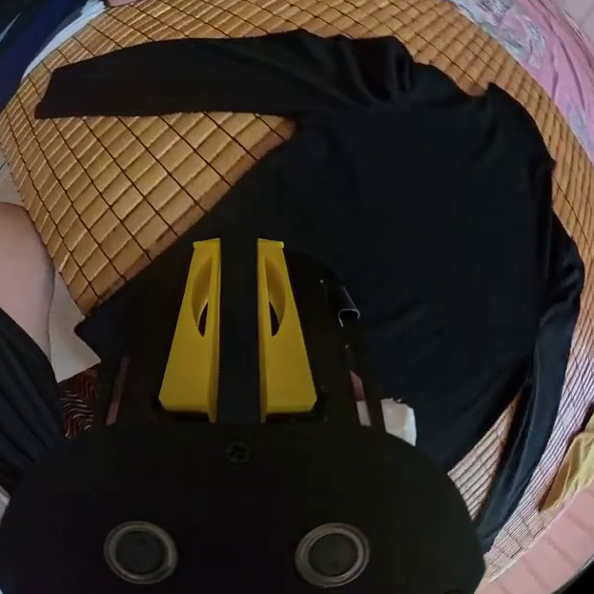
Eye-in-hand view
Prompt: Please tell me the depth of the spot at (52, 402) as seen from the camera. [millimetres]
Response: 246 millimetres

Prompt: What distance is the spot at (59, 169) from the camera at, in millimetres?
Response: 235 millimetres

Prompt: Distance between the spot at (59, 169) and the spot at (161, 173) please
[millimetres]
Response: 170 millimetres

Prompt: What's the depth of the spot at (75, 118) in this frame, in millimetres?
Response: 230 millimetres

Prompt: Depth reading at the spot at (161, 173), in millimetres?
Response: 251 millimetres

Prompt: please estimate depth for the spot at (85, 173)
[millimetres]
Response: 240 millimetres

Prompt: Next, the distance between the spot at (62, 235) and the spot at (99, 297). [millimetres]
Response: 103 millimetres

